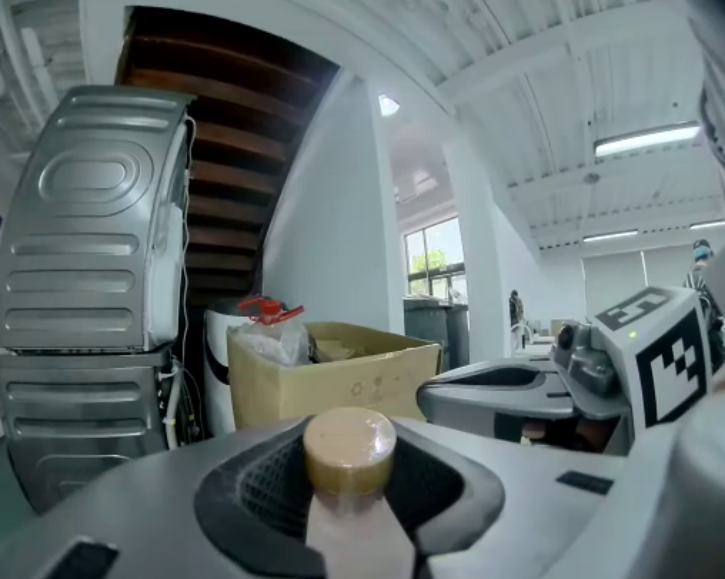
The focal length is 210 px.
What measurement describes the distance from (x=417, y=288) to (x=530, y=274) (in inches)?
112.85

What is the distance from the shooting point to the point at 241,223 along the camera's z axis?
1.631 metres

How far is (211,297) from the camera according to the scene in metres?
1.932

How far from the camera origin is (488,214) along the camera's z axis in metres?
1.360

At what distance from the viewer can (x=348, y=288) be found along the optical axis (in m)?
1.072

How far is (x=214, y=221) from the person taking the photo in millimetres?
1526

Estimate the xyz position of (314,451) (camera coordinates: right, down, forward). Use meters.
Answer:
(-0.016, 0.055, 0.061)

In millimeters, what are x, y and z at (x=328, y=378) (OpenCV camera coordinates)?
(-63, 171, 387)

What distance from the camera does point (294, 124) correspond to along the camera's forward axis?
49.59 inches

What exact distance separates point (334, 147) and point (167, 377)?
147.4cm

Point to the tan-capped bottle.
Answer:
(353, 511)

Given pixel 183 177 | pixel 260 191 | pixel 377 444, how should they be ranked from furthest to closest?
pixel 260 191
pixel 183 177
pixel 377 444

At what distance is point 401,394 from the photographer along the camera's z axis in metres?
0.520

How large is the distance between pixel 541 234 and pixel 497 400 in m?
5.475

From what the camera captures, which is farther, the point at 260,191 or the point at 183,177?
the point at 260,191

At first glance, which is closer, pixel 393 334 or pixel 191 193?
pixel 393 334

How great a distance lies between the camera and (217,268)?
1771 mm

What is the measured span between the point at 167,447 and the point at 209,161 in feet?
5.599
